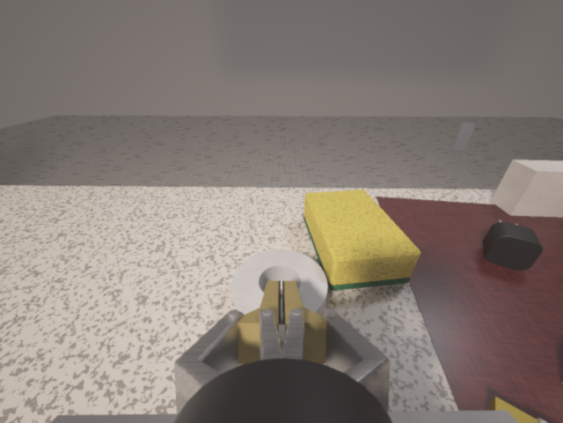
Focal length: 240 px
Q1. Using depth, how far is the block at x=531, y=189 from the sponge at x=357, y=241?
A: 41.9 inches
B: 19.9 inches
C: 9.5 inches
A1. C

Q2. Which one is more distant from the lens: the block at x=531, y=189 or the charger at x=511, y=246?
A: the charger
B: the block
A2. B

Q3. the sponge at x=357, y=241 further than 4 inches from cam
A: No
B: Yes
A3. B

Q4. Does pixel x=25, y=272 appear closer to the camera than pixel x=446, y=174 in this picture?
A: No
B: Yes
A4. B

